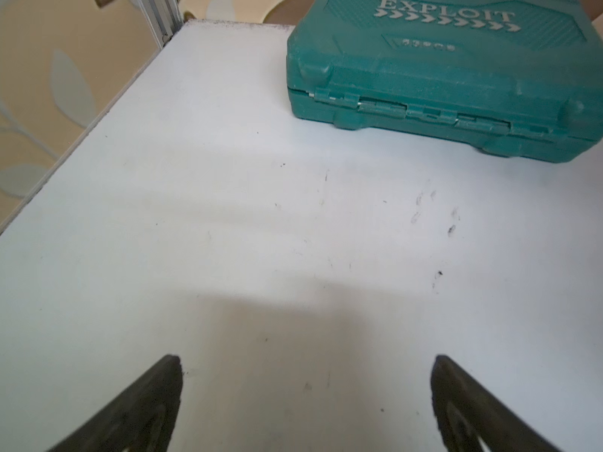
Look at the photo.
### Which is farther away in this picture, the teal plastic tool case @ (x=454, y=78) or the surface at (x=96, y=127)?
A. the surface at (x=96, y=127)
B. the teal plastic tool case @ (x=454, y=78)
A

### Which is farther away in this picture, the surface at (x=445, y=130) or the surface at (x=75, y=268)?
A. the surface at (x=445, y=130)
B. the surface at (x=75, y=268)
A

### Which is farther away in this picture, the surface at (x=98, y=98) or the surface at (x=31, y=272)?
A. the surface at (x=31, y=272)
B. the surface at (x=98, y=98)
B

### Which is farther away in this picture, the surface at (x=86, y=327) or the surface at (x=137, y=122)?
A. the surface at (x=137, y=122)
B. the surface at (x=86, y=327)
A

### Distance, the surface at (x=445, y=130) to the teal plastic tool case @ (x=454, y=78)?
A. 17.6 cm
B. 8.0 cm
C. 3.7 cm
C

